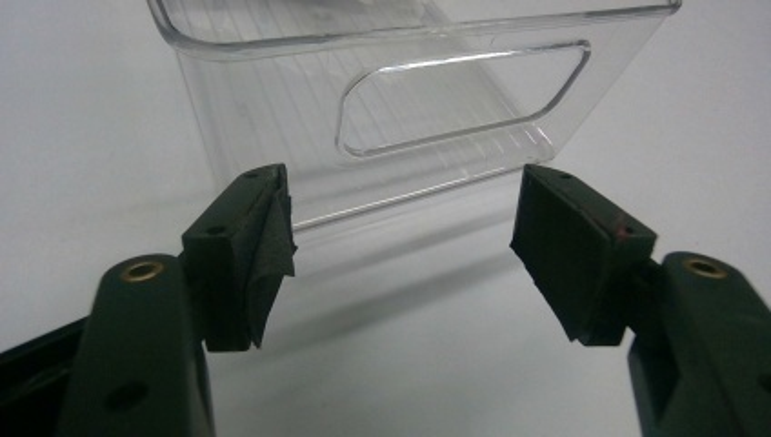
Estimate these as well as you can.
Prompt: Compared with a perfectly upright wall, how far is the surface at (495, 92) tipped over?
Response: ~90°.

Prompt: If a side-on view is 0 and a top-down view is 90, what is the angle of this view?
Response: ~55°.

